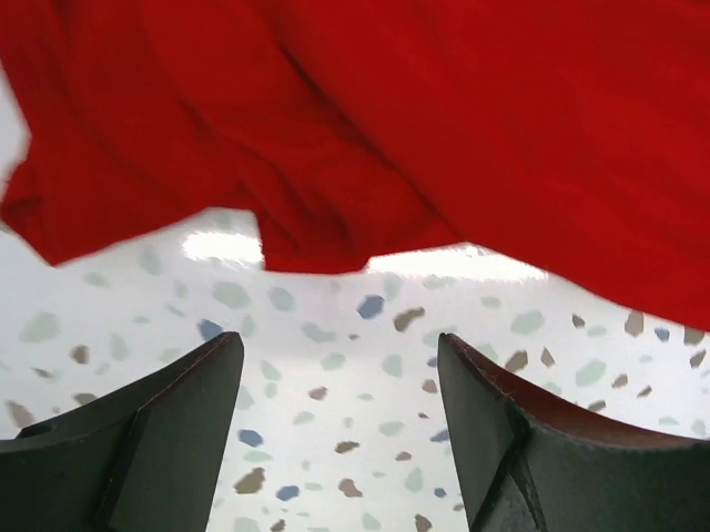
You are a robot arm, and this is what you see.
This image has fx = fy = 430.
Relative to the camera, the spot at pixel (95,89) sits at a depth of 6.9 inches.
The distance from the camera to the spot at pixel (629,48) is 7.4 inches.
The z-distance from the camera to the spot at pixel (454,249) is 9.0 inches.
